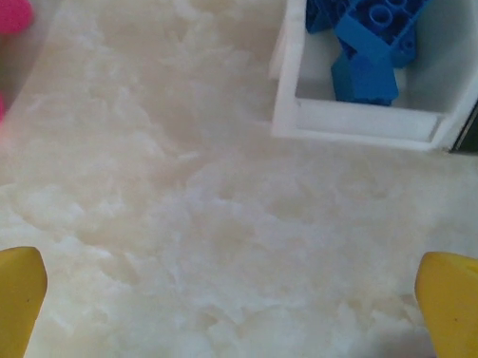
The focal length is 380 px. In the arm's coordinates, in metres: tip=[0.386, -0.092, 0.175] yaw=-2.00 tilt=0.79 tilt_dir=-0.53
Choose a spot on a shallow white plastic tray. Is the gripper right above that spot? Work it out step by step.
Shallow white plastic tray: at (441, 86)
Spot straight below the gripper: (203, 264)
Offset right in the image ≈ 0.152 m
Offset up in the image ≈ 0.112 m
Image right, in the arm's axes = (cos(yaw), sin(yaw)) = (cos(-2.00), sin(-2.00)) = (-0.416, -0.909)
Image up, in the arm's axes = (-sin(yaw), cos(yaw)) = (0.909, -0.416)
Move = offset right * image right + offset up * image up = 0.152 * (-0.416, -0.909) + 0.112 * (0.909, -0.416) = (0.039, -0.185) m
New position = tip + move = (0.386, -0.092) + (0.039, -0.185) = (0.425, -0.277) m
Length of the move = sqrt(0.039^2 + (-0.185)^2) = 0.189 m
Lined up (within 0.02 m)? 0.189 >= 0.02, so no
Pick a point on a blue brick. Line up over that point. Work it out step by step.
Blue brick: at (376, 23)
Spot straight below the gripper: (203, 264)
Offset right in the image ≈ 0.087 m
Offset up in the image ≈ 0.125 m
Image right, in the arm's axes = (cos(yaw), sin(yaw)) = (cos(-2.00), sin(-2.00)) = (-0.416, -0.909)
Image up, in the arm's axes = (-sin(yaw), cos(yaw)) = (0.909, -0.416)
Move = offset right * image right + offset up * image up = 0.087 * (-0.416, -0.909) + 0.125 * (0.909, -0.416) = (0.077, -0.131) m
New position = tip + move = (0.386, -0.092) + (0.077, -0.131) = (0.463, -0.223) m
Length of the move = sqrt(0.077^2 + (-0.131)^2) = 0.152 m
Lined up before the move (within 0.02 m)? 0.152 >= 0.02, so no
